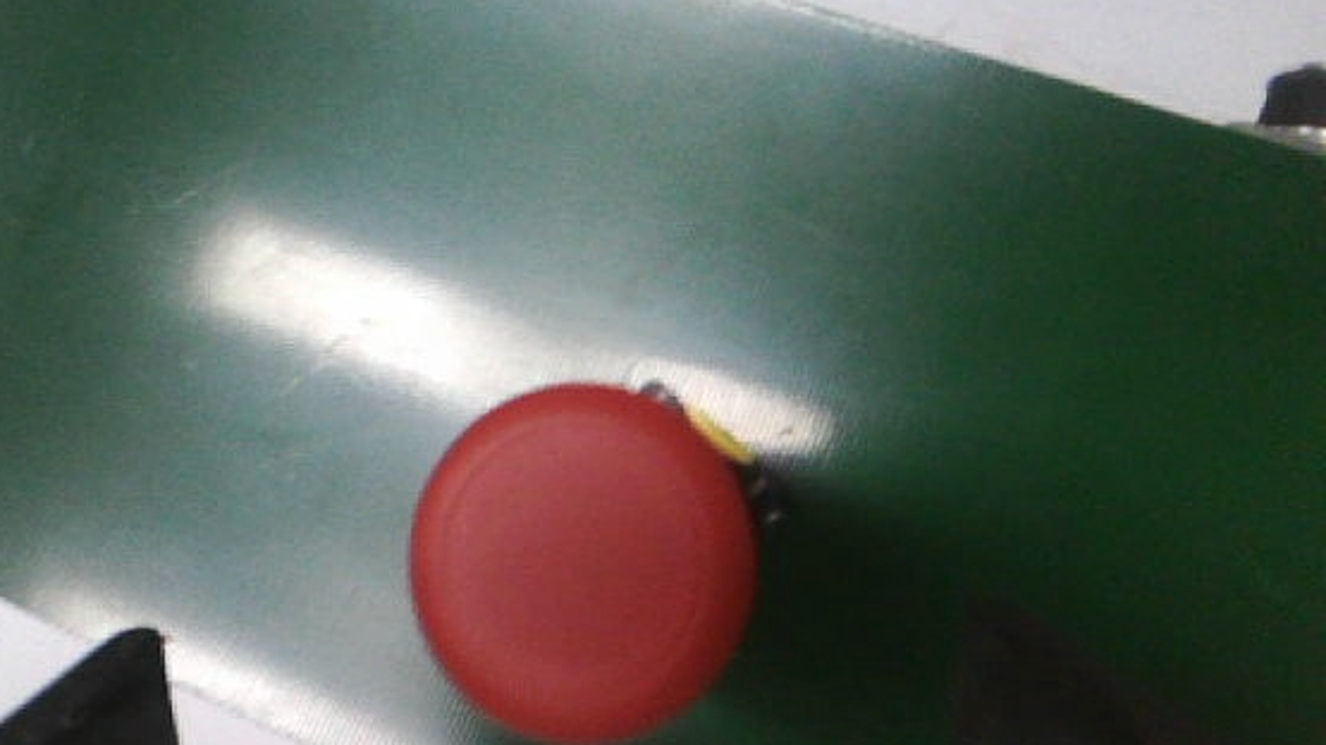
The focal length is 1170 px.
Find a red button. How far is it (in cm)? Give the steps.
Position in the image: (586, 545)
Edge pixels: (458, 439), (707, 687)
Span in the image = √((707 − 458)² + (687 − 439)²) = 351 px
True span ≈ 3.9 cm
Depth = focal length × true span / span in the image = 1170 × 3.9 / 351 = 13.0 cm
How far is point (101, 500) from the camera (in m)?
0.22
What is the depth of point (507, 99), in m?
0.21
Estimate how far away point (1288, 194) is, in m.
0.18
